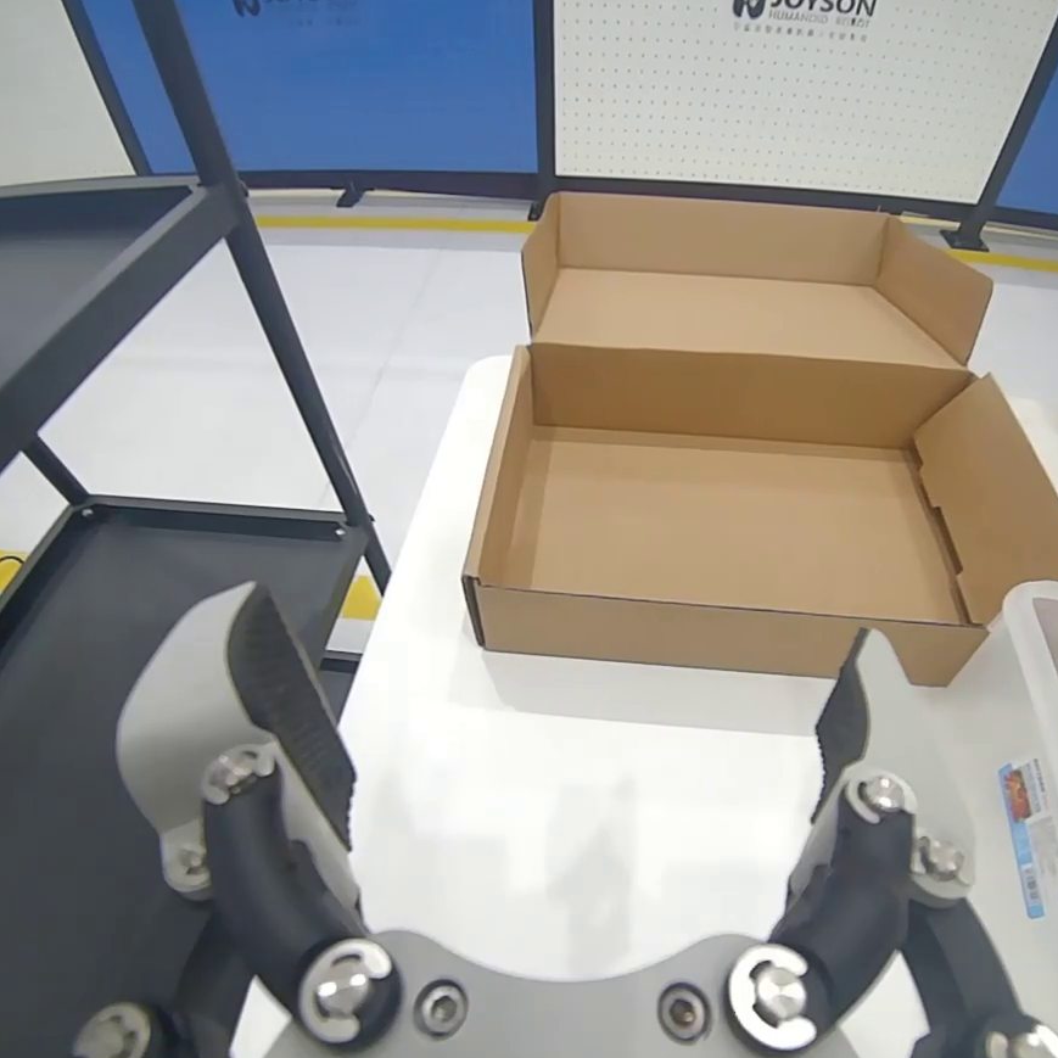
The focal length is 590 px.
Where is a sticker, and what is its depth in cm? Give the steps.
Location: (1045, 863)
Endpoints: (1022, 762), (1053, 905)
Span in the image = √((1053 − 1022)² + (905 − 762)²) = 146 px
Real span ≈ 5.5 cm
Distance from the camera = focal length × real span ÷ span in the image = 590 × 5.5 ÷ 146 = 22.2 cm
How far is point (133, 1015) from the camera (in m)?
0.067
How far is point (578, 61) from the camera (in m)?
1.540
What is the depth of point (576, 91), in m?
1.602
